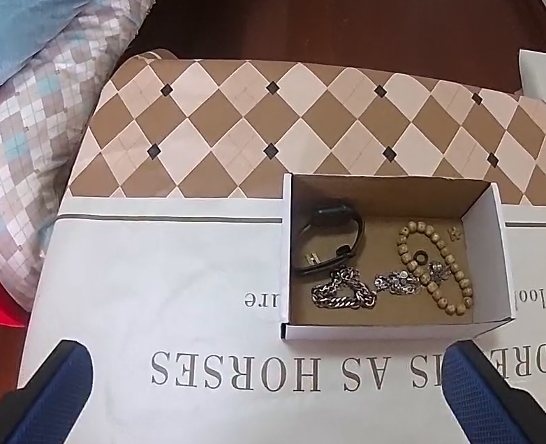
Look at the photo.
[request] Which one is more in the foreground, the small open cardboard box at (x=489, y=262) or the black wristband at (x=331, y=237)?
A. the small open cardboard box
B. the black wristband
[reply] A.
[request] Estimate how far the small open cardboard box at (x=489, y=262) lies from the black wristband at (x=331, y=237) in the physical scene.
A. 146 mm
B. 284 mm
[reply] A.
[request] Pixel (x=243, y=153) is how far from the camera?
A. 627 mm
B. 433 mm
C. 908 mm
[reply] B.
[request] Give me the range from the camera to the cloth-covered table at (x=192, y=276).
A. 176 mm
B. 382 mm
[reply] B.
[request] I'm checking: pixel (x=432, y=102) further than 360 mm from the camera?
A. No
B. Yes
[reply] B.
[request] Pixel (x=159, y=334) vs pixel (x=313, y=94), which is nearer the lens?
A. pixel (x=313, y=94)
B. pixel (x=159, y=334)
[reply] B.
